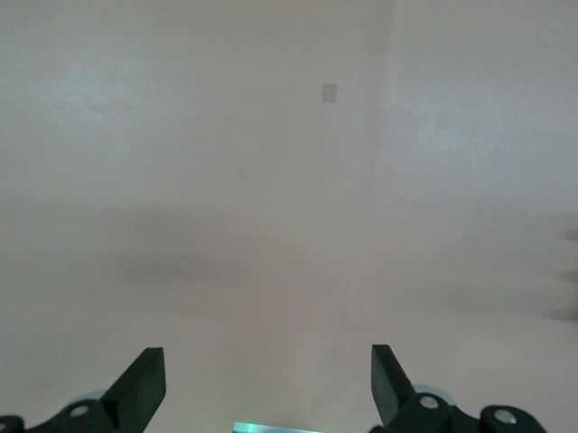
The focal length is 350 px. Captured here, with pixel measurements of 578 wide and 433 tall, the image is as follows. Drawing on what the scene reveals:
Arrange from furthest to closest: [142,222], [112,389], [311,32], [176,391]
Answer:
1. [176,391]
2. [142,222]
3. [311,32]
4. [112,389]

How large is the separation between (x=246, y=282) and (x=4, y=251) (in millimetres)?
441

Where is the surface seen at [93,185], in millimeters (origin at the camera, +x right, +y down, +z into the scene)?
(-347, -61, 608)

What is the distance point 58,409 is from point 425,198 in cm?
80.0

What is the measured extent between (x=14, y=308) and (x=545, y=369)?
100.0 centimetres

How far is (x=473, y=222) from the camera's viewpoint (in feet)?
2.02

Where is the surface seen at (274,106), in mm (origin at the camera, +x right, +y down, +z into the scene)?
(-30, -190, 586)

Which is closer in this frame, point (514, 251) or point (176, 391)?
point (514, 251)

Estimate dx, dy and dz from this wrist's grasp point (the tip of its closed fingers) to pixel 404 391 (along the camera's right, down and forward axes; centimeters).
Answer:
(4.7, -0.6, -5.0)

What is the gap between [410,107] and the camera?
0.58 m

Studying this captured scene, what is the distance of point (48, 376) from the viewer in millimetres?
665

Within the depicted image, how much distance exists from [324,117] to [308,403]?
0.53 metres

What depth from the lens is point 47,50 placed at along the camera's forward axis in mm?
574

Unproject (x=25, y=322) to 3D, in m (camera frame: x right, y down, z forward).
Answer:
(-0.497, 0.191, 0.648)

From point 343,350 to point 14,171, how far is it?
2.192 feet

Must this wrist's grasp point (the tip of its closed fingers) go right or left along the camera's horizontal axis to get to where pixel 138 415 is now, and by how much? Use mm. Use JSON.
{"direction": "left", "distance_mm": 45}

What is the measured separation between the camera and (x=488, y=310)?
63.9 centimetres

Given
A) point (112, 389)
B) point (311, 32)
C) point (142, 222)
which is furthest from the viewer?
point (142, 222)

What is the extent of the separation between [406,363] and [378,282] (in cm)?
17.0

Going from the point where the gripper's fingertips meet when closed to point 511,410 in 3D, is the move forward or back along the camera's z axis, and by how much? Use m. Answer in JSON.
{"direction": "back", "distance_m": 0.069}

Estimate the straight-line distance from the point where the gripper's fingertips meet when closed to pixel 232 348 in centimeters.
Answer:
53.0

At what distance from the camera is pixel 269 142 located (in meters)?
0.59

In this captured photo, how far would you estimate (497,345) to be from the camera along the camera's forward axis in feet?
2.13

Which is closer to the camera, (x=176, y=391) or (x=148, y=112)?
(x=148, y=112)

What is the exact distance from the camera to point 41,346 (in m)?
0.66

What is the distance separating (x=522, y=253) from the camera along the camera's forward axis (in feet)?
2.04
